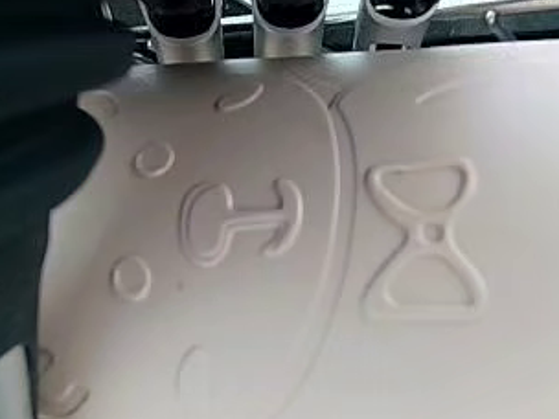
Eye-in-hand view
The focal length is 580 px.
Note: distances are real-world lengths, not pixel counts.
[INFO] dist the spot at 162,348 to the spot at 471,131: 58 mm
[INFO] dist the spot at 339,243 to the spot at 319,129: 20 mm
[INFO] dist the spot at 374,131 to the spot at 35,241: 53 mm
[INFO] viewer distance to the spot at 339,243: 86 mm
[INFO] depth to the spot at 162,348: 89 mm
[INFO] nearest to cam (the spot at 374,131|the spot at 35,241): the spot at 35,241
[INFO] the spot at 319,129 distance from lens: 94 mm
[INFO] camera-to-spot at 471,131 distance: 89 mm
